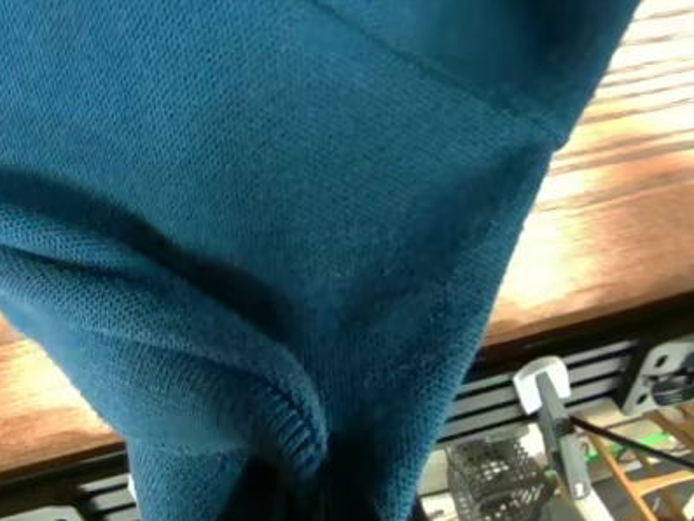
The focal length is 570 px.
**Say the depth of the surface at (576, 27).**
Somewhere near 18.2 cm.

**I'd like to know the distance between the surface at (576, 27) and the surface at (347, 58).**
Around 7.5 cm, point to point.

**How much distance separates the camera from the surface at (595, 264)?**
It's 29.4 cm away.

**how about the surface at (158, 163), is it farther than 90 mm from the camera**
Yes

